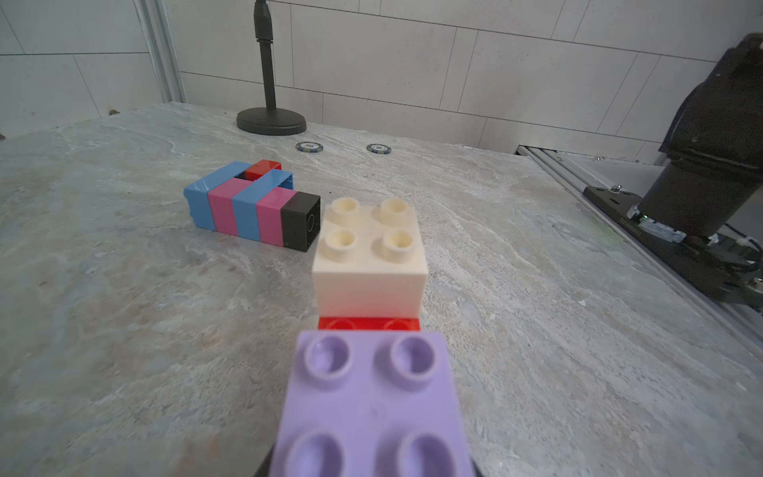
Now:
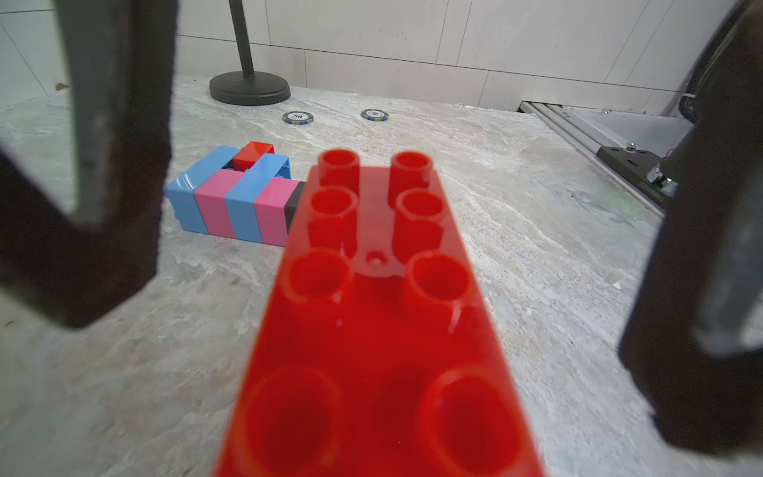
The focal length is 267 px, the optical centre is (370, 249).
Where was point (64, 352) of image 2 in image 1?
[82, 308]
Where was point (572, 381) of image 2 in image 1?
[523, 376]
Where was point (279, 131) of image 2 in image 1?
[291, 157]
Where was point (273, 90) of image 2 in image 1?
[291, 124]
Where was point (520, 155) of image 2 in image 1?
[509, 189]
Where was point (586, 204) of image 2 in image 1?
[566, 234]
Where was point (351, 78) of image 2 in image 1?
[362, 118]
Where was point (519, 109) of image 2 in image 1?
[516, 152]
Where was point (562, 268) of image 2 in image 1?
[531, 284]
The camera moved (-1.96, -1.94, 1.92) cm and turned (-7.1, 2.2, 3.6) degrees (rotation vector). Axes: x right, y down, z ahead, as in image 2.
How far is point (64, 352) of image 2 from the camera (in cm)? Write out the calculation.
In image 1: (82, 308)
Lens distortion: small
Without the rotation = (82, 308) rotated by (7.1, -2.2, -3.6) degrees = (70, 294)
Parallax in y = 294 − 352 = -58 px
Pixels from centre = 294 − 249 = 45 px
Depth = (focal length × move down − pixels from centre × move ahead) ÷ parallax = (267 × (-1.94) − 45 × 1.92) ÷ (-58) = (-517.98 − 86.4) ÷ (-58) = -604.38 ÷ (-58) = 10.4 cm
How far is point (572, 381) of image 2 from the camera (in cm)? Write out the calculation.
In image 1: (523, 376)
Lens distortion: small, but non-square pixels can throw off triangulation
Estimated depth ≈ 12.4 cm
